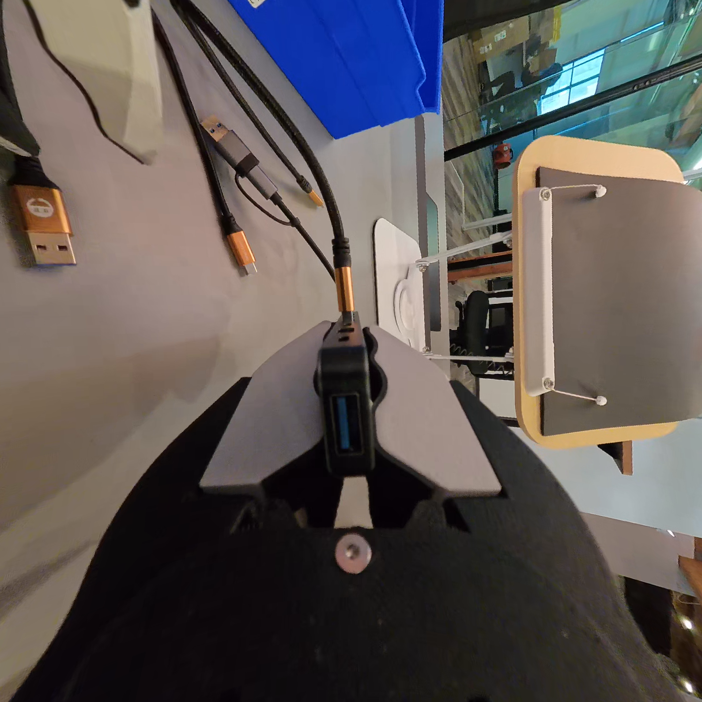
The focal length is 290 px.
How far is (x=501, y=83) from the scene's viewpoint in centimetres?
469.0

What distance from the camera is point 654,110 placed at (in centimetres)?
383.7

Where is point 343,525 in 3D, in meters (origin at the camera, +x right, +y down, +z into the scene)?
(-0.007, 0.177, 0.298)

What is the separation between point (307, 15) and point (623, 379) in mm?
451

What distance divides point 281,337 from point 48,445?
0.460 ft

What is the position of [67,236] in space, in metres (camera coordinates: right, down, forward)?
(-0.116, -0.047, 0.121)

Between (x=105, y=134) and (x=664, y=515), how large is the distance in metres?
5.436

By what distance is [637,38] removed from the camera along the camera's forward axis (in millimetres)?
3956

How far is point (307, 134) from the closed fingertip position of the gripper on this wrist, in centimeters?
22.3

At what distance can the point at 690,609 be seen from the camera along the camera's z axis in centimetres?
478.5

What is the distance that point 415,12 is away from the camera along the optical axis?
0.274m

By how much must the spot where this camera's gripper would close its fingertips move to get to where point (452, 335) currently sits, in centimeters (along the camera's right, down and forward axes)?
(66.9, -9.5, 179.4)

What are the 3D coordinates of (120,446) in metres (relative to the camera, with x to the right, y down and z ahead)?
(-0.111, 0.046, 0.141)

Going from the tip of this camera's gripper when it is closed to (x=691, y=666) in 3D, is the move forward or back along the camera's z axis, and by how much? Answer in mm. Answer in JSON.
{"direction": "forward", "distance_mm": 4509}

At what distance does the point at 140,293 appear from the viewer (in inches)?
5.93

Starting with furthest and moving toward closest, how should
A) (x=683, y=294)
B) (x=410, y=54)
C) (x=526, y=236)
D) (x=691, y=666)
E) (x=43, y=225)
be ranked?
(x=691, y=666) → (x=683, y=294) → (x=526, y=236) → (x=410, y=54) → (x=43, y=225)

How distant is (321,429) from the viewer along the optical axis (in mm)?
76

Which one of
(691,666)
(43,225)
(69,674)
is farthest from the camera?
(691,666)

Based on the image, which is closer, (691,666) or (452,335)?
(452,335)

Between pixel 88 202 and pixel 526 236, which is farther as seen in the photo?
pixel 526 236

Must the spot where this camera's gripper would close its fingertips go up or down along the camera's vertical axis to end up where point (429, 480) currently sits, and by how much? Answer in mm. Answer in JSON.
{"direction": "down", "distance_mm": 39}

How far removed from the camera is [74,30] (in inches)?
2.95

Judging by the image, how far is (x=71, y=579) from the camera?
0.413ft

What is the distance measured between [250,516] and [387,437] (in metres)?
0.035

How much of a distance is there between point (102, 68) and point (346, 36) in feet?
0.634

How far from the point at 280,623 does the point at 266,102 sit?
15.4 centimetres

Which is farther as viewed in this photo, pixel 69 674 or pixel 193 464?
pixel 193 464
